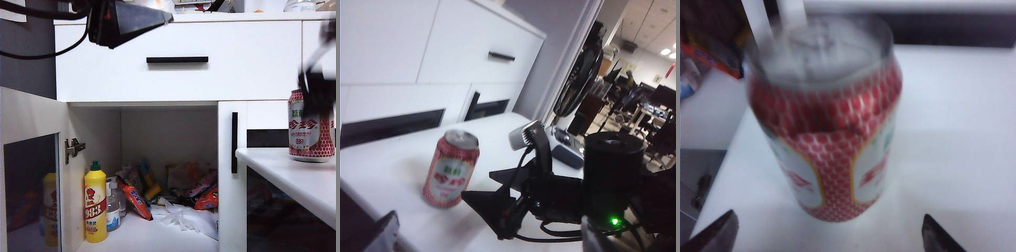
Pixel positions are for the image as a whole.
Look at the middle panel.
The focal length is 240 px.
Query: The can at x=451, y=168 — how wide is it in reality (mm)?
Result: The breadth of the can at x=451, y=168 is about 62 mm.
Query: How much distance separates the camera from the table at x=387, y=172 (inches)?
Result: In this image, the depth of the table at x=387, y=172 is roughly 15.5 in.
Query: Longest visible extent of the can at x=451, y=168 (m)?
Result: A ruler laid along the can at x=451, y=168 would read about 0.125 m.
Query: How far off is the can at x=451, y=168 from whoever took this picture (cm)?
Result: The depth of the can at x=451, y=168 is 33.5 cm.
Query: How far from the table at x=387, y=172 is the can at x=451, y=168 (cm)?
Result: The distance of the can at x=451, y=168 from the table at x=387, y=172 is about 13.5 cm.
